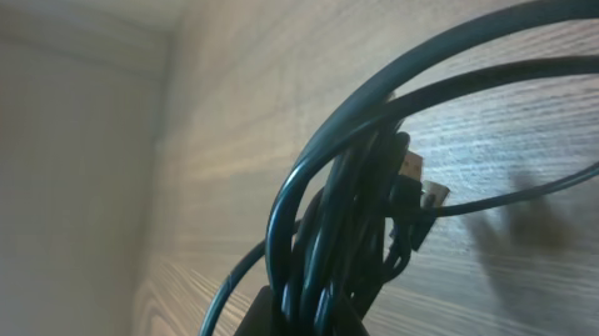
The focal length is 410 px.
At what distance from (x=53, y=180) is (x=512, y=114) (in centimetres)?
85.6

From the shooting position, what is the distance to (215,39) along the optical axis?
23.20 inches

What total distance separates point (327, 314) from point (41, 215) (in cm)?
87.1

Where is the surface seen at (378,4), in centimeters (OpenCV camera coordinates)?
(5.2, -10.8, 26.3)

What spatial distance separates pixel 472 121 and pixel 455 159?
0.063 ft

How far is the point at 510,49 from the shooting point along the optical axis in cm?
17.5

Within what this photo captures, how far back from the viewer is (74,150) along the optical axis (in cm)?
82.3

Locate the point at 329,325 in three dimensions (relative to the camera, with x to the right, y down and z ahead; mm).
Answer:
(6, 31, 79)

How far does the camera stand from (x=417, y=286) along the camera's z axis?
0.205m

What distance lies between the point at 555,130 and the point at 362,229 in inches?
4.35

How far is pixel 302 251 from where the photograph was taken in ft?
0.289

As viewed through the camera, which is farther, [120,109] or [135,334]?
[120,109]

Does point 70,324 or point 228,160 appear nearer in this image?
point 228,160

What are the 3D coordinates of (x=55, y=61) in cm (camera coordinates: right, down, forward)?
(-49.5, -21.6, 82.2)

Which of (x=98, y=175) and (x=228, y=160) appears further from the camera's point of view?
(x=98, y=175)

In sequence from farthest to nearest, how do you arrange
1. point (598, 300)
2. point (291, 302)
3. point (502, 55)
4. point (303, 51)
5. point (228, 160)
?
point (228, 160), point (303, 51), point (502, 55), point (598, 300), point (291, 302)

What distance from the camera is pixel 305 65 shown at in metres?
0.339

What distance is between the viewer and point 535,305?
153mm

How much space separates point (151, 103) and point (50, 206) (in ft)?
0.946

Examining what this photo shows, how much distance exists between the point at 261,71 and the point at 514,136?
29.6 cm

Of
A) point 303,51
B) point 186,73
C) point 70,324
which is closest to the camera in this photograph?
point 303,51

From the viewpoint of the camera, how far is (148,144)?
2.895ft

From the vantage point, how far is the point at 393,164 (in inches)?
3.61
